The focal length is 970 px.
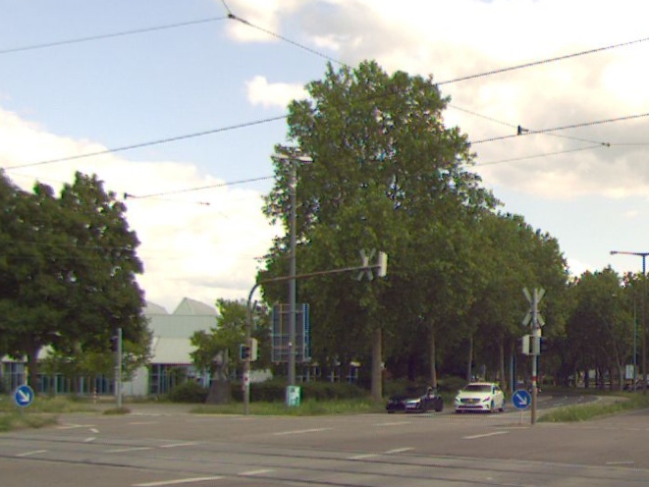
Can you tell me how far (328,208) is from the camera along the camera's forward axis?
52910 mm

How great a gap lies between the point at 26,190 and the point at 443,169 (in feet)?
75.9

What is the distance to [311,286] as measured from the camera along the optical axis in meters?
50.1

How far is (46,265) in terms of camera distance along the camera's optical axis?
2578 inches

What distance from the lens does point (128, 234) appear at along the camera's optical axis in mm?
62340

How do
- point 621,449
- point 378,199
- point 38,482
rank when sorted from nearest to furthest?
point 38,482 → point 621,449 → point 378,199

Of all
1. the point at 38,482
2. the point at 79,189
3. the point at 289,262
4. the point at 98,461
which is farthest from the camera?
the point at 79,189

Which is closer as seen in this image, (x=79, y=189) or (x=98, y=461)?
(x=98, y=461)

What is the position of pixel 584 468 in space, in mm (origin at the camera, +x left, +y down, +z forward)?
(-3833, 3198, 13837)

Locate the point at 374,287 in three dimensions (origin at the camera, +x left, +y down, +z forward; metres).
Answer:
(-2.93, 2.39, 56.57)

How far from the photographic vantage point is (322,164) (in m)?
52.6

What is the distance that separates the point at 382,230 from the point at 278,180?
289 inches

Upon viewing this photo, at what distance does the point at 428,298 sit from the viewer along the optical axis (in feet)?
188

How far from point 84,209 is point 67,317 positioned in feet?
22.4

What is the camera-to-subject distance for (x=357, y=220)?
171 ft

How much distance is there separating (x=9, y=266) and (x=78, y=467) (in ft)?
145

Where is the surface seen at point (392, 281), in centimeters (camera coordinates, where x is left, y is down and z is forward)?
(-392, 206, 5625)

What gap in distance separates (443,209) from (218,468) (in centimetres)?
4145

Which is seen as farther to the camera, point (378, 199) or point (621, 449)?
point (378, 199)

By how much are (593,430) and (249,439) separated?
318 inches

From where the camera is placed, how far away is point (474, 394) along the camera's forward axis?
146ft

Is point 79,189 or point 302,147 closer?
point 302,147

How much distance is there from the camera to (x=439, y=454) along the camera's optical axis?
16554 millimetres
